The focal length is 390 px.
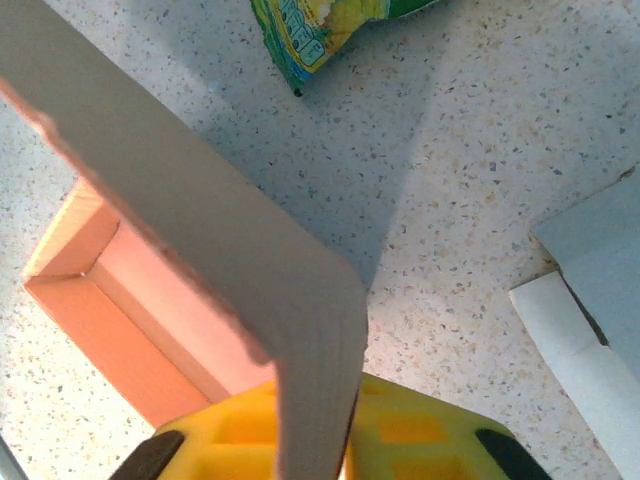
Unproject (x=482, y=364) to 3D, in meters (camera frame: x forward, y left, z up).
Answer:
(0.186, -0.077, -0.058)

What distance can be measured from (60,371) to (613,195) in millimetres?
334

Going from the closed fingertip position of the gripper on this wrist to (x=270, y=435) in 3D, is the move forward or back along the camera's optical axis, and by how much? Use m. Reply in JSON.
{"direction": "back", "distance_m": 0.023}

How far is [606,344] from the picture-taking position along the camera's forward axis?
15.8cm

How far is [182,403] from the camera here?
0.213 meters

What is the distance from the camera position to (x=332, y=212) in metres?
0.211

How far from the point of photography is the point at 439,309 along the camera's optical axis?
7.59 inches

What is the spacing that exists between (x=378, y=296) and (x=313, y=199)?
0.063 meters

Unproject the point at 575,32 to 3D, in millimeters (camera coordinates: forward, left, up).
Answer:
(181, -119, 99)

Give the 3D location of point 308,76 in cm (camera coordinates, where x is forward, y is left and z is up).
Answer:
(19.4, 0.6, 8.4)

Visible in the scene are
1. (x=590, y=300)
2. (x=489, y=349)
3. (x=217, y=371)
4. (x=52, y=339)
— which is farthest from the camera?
(x=52, y=339)

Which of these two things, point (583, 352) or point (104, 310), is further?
point (104, 310)

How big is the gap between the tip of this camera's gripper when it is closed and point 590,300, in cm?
12.8

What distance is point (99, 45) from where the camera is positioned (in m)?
0.265

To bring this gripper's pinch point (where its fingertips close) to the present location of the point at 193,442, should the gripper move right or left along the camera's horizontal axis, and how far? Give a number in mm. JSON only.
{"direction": "left", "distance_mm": 21}

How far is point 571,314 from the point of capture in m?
0.166

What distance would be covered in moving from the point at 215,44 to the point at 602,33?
0.671 feet

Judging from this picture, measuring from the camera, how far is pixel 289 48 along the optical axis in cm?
19.3

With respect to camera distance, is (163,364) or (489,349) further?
(163,364)

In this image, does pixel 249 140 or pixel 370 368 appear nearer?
pixel 370 368

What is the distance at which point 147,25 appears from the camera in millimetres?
254

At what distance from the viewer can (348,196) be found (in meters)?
0.209

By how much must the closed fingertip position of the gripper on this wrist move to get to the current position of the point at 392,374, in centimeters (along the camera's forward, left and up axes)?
(10.5, -3.5, -3.1)

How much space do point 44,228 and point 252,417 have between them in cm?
27.3

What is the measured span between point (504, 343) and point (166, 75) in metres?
0.249

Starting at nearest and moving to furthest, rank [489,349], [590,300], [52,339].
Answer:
[590,300] → [489,349] → [52,339]

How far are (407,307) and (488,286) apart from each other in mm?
40
